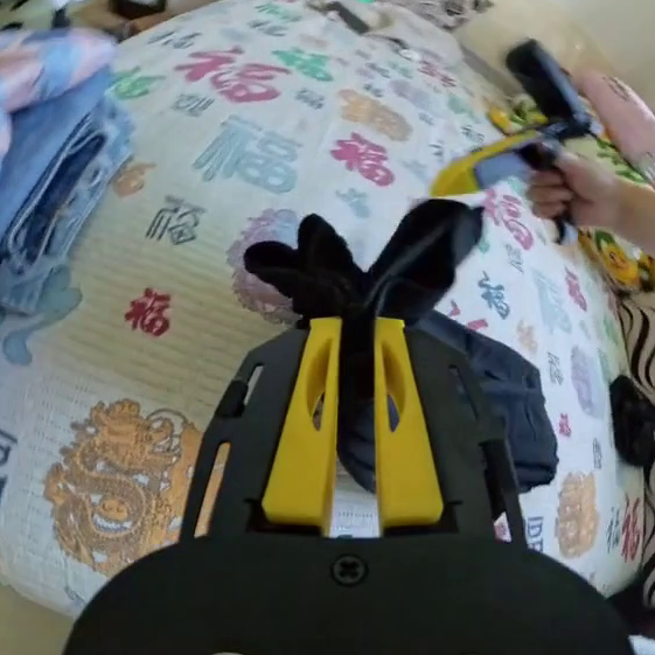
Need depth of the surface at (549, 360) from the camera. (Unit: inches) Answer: I'd say 24.6 in.
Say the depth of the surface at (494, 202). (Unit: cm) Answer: That's 77.4 cm.
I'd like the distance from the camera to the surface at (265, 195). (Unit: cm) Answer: Estimated at 46.4 cm.
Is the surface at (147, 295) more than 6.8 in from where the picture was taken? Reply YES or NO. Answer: YES
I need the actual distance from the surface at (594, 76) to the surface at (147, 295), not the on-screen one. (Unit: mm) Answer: Roughly 2186 mm in a straight line.
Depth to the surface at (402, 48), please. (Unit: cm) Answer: Around 102.9 cm.
